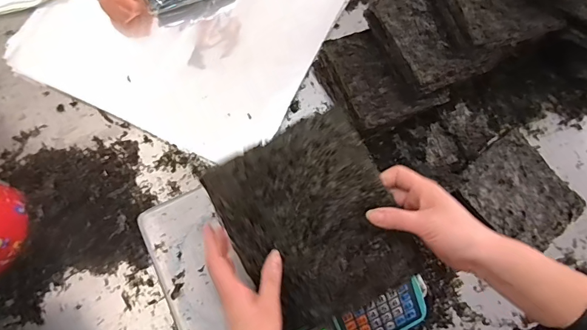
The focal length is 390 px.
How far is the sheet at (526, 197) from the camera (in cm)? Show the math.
Opposite edges: (478, 155), (557, 237)
Physical span: about 21.1 cm
Span in the image = sqrt((557 - 478)^2 + (237 - 155)^2) = 114 px
Distance = focal length * physical span / span in the image = 390 * 21.1 / 114 = 72.2 cm
